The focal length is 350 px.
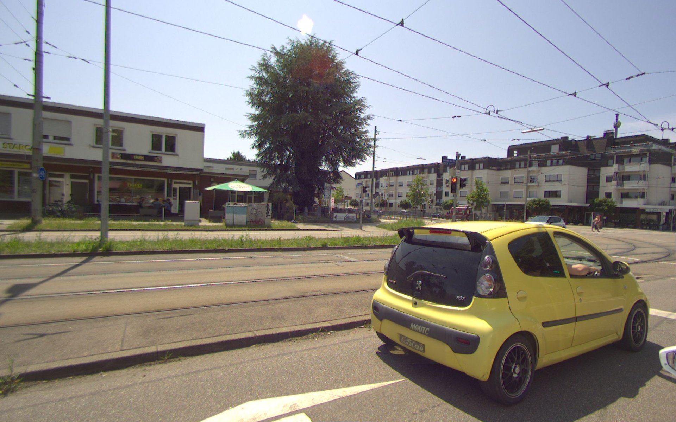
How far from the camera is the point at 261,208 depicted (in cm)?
2257

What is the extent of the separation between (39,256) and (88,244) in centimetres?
101

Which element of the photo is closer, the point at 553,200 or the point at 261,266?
the point at 261,266

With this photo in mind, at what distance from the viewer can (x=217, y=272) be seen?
727 centimetres

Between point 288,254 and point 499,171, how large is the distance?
2807 inches

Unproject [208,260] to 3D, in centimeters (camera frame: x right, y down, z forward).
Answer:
(-332, 113, 873)

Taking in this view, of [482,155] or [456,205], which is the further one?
[482,155]

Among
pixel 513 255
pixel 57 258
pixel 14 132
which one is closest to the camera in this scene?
pixel 513 255

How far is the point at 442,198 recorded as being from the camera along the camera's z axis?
75842mm

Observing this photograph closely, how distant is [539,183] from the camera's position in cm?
6470

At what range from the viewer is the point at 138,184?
2593 centimetres

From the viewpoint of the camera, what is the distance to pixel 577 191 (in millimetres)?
62981

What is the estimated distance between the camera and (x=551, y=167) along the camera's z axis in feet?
206

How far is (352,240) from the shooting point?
12925 mm

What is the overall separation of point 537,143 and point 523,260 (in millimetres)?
75555

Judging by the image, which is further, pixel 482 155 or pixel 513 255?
pixel 482 155

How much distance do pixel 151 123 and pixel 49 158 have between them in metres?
6.27

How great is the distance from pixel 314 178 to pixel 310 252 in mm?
27281

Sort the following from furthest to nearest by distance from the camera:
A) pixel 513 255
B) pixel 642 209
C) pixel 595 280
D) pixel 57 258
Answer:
pixel 642 209, pixel 57 258, pixel 595 280, pixel 513 255

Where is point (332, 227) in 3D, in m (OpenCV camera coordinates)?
(-0.54, 0.95, 24.09)

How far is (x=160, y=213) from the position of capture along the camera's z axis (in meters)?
22.5

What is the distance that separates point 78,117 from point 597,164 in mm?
74118

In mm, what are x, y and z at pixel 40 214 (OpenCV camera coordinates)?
(-17154, 34, 19814)
